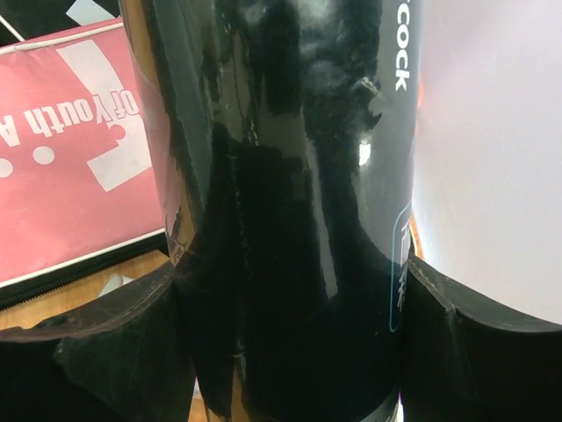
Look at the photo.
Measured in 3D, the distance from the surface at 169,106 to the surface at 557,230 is 21.7 in.
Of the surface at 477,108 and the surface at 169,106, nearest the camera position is the surface at 169,106.
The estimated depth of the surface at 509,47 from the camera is 18.8 in.
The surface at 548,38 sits 17.6 in from the camera.
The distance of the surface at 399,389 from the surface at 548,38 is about 20.4 in.
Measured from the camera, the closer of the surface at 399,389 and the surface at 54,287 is the surface at 399,389.
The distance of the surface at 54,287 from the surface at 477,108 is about 21.2 in.
